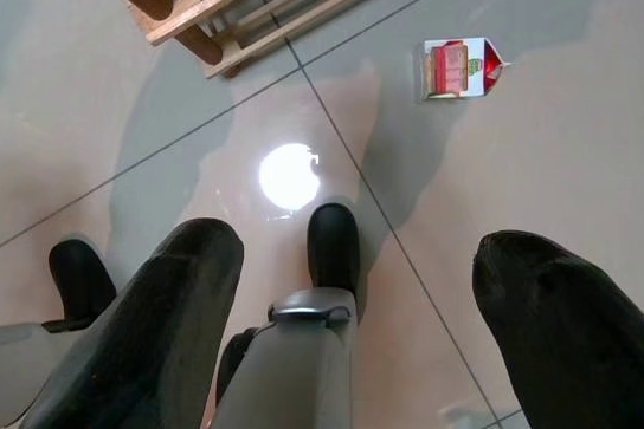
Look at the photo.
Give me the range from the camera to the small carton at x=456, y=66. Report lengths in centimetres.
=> 56.5
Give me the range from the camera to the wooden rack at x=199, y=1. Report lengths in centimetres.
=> 37.3
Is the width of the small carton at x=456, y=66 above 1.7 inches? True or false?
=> true
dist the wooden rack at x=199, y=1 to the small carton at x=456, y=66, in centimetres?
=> 32.5
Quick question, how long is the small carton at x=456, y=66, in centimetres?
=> 10.3
